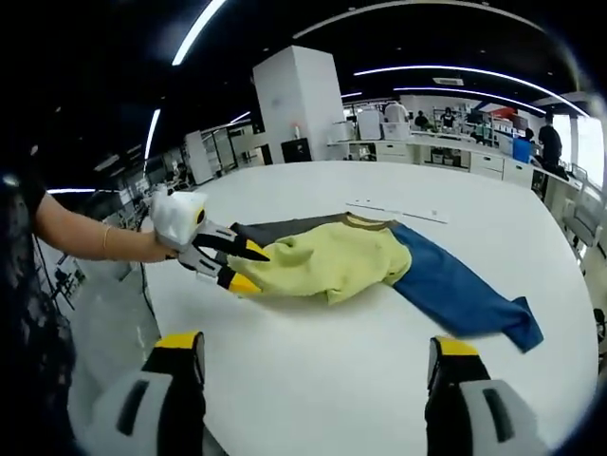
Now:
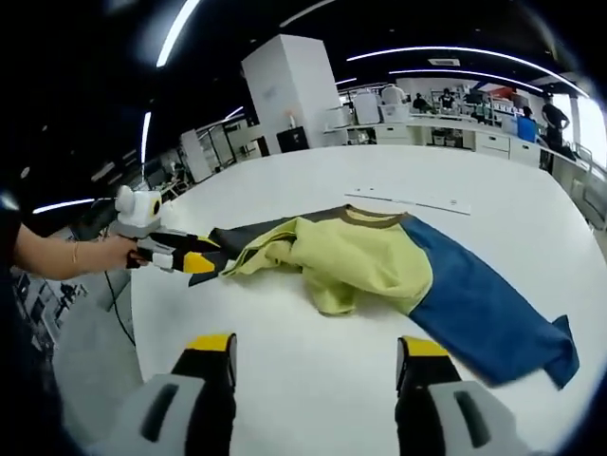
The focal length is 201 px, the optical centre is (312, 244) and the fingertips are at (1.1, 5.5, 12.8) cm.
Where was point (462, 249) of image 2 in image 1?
[436, 246]
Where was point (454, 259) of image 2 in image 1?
[429, 253]
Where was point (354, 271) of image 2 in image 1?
[351, 262]
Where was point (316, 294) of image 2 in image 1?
[318, 281]
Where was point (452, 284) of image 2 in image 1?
[426, 269]
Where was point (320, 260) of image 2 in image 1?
[324, 254]
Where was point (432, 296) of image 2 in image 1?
[410, 275]
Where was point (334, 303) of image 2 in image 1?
[334, 285]
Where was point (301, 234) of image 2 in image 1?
[309, 233]
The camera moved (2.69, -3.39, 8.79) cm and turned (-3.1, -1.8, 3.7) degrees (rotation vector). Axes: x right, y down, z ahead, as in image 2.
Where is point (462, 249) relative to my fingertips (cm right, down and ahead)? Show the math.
Same point in image 1: (436, 246)
Lens distortion: too large to triangulate
Estimated depth ≈ 23.1 cm
Right of the camera ≈ 21.6 cm
Down from the camera ≈ 0.8 cm
Offset = (right, down, depth) - fingertips = (21.6, 0.8, 23.1) - (1.1, 5.5, 12.8) = (20.5, -4.7, 10.3) cm
If I closed now, would that point be between the fingertips? no
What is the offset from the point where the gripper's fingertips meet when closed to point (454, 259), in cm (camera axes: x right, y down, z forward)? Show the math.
Same point in image 1: (429, 253)
Lens distortion: too large to triangulate
Estimated depth ≈ 21.9 cm
Right of the camera ≈ 19.0 cm
Down from the camera ≈ 2.1 cm
Offset = (right, down, depth) - fingertips = (19.0, 2.1, 21.9) - (1.1, 5.5, 12.8) = (17.9, -3.4, 9.1) cm
If I closed now, would that point be between the fingertips? no
